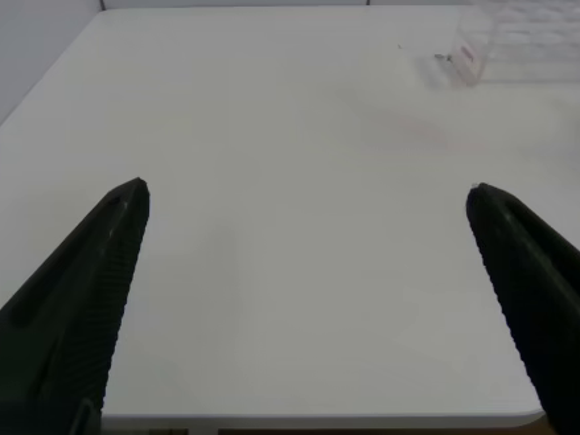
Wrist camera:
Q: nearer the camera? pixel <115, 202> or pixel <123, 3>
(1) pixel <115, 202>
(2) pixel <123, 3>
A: (1) pixel <115, 202>
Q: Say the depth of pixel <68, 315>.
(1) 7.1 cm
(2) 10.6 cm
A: (1) 7.1 cm
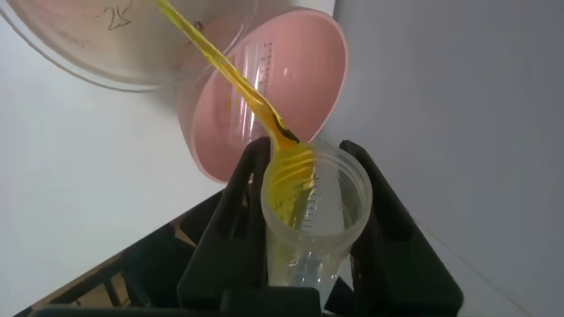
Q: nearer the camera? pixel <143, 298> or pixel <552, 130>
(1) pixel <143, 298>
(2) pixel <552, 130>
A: (2) pixel <552, 130>
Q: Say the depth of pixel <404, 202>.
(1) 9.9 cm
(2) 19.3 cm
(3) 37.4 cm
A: (3) 37.4 cm
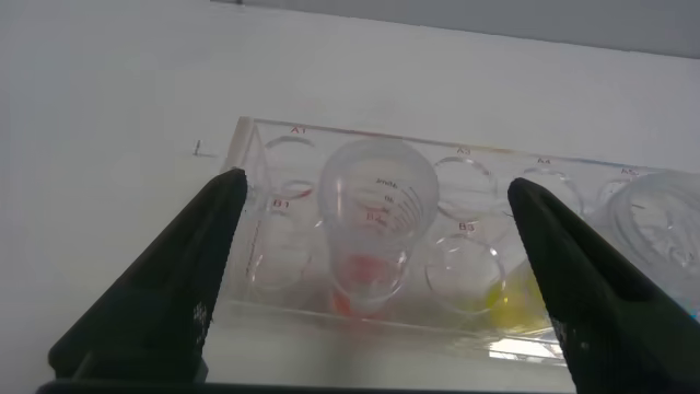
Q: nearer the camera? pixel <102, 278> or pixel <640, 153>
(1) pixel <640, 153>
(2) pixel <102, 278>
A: (2) pixel <102, 278>
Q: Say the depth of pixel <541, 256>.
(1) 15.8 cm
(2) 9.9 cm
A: (2) 9.9 cm
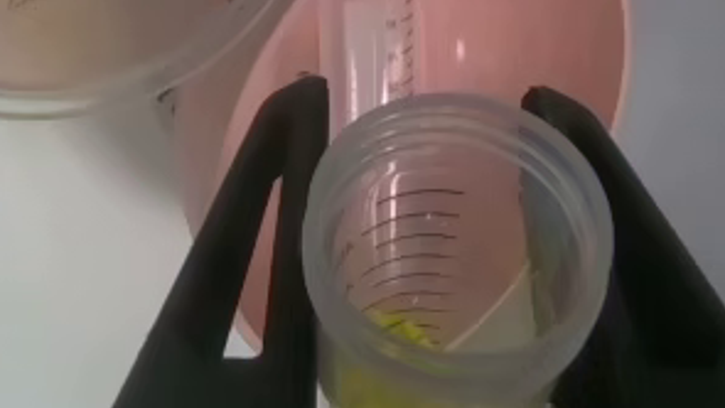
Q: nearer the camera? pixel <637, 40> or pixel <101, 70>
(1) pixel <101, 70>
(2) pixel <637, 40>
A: (1) pixel <101, 70>
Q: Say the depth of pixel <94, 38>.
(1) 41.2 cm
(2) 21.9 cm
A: (2) 21.9 cm
